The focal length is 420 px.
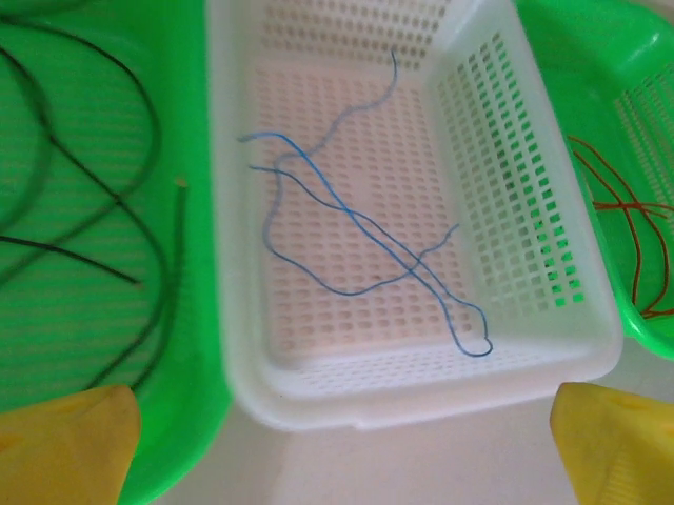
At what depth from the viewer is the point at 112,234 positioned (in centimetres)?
28.8

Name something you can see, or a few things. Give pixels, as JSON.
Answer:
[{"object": "thin blue cable", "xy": [350, 214]}]

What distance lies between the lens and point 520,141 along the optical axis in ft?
1.131

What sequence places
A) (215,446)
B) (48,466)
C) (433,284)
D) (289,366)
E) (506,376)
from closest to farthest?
(48,466), (506,376), (215,446), (289,366), (433,284)

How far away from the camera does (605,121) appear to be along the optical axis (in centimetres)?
52.0

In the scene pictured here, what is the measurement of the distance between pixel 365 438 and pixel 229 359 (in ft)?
0.520

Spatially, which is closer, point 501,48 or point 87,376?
point 87,376

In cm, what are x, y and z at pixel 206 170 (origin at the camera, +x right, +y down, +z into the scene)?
(-7.1, -4.4, 22.5)

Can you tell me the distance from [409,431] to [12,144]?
1.165 feet

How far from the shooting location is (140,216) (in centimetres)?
29.7

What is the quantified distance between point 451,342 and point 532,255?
97 mm

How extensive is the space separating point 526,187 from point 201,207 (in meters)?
0.257

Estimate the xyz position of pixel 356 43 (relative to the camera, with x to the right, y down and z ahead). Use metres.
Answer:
(0.018, -0.198, 0.391)

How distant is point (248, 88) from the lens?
35.8 centimetres

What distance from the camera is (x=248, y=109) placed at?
0.352 m

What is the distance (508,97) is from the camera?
0.357 meters

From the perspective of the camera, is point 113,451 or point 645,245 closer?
point 113,451

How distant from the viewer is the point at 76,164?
294 mm
